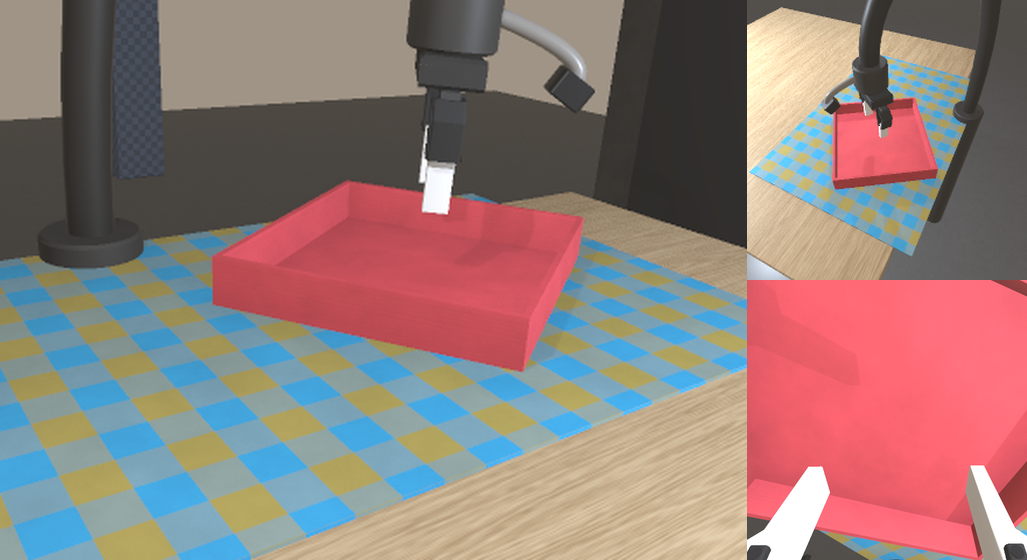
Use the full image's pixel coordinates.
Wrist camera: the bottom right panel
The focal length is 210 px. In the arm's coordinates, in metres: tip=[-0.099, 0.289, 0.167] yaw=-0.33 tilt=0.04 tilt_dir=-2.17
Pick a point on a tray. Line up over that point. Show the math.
Tray: at (908, 398)
Where the gripper would land: (903, 415)
Gap right in the image ≈ 0.005 m
Gap up in the image ≈ 0.016 m
Image right, in the arm's axes = (cos(yaw), sin(yaw)) = (cos(-0.33), sin(-0.33)) = (0.946, -0.324)
Image up, in the arm's axes = (-sin(yaw), cos(yaw)) = (0.324, 0.946)
Move = gap right × image right + gap up × image up = 0.005 × (0.946, -0.324) + 0.016 × (0.324, 0.946) = (0.010, 0.014) m
Goal = tip + move = (-0.099, 0.289) + (0.010, 0.014) = (-0.089, 0.303) m
Distance to move = √(0.010² + 0.014²) = 0.017 m
Lined up already (within 0.02 m)? 0.017 < 0.02, so yes
